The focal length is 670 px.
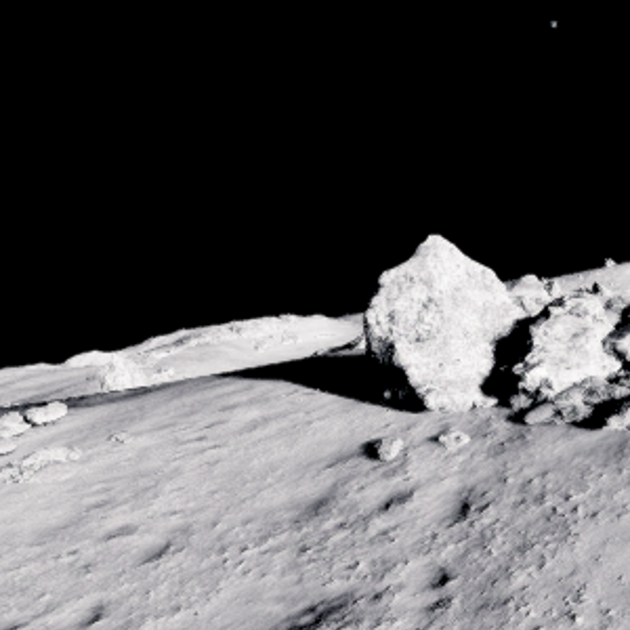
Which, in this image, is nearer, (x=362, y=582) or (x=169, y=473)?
(x=362, y=582)

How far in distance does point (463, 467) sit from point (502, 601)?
323 cm

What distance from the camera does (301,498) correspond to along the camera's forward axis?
33.0ft

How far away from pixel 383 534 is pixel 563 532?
2202 mm

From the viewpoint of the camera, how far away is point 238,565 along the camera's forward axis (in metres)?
8.62

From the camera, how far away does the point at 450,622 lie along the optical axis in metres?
6.55

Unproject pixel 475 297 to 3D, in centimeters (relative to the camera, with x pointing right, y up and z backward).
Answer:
(333, 36, -1369)

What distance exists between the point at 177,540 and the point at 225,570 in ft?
4.46

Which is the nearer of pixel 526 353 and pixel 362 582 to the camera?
pixel 362 582

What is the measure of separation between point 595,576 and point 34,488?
986 centimetres

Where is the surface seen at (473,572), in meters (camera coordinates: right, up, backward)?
(1.70, -2.73, -7.23)

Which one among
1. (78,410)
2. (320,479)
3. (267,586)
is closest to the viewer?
(267,586)

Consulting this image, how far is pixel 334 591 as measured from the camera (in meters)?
7.56

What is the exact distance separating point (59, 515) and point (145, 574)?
2980 millimetres

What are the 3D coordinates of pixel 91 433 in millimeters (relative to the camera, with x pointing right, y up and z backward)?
(-4952, -2641, -15371)

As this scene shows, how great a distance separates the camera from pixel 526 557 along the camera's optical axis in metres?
7.16

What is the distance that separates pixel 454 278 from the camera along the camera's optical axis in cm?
1374

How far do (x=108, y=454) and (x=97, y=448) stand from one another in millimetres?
593

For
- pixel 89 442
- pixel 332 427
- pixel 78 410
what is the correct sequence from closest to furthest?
pixel 332 427, pixel 89 442, pixel 78 410

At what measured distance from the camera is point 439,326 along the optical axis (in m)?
13.3

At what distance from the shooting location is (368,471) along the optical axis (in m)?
10.4

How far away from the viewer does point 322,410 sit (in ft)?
44.8

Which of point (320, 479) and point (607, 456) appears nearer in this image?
point (607, 456)
